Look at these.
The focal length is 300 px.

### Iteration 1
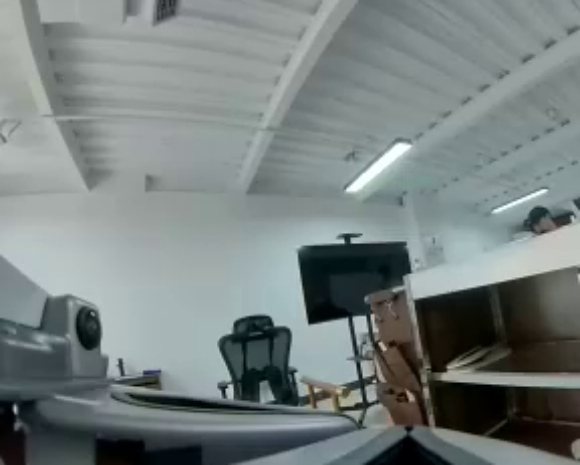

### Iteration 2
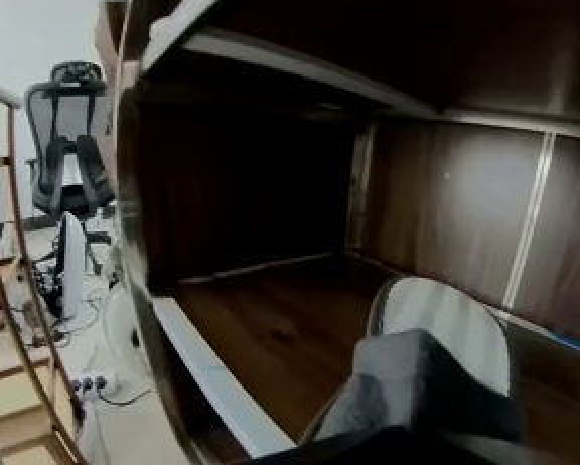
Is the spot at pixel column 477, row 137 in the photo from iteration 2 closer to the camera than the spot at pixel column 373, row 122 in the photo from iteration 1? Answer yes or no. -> yes
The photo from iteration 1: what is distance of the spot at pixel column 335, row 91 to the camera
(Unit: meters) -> 2.6 metres
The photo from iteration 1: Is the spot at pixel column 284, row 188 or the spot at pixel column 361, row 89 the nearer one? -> the spot at pixel column 361, row 89
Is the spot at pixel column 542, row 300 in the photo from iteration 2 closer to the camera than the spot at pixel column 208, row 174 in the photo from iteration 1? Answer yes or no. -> yes
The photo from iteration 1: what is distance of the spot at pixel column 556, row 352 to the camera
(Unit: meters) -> 0.6 metres
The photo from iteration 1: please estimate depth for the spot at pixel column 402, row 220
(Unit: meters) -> 4.7 metres
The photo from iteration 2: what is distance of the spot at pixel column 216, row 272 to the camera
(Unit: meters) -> 0.5 metres
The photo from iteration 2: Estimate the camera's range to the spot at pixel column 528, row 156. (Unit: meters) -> 0.3 metres
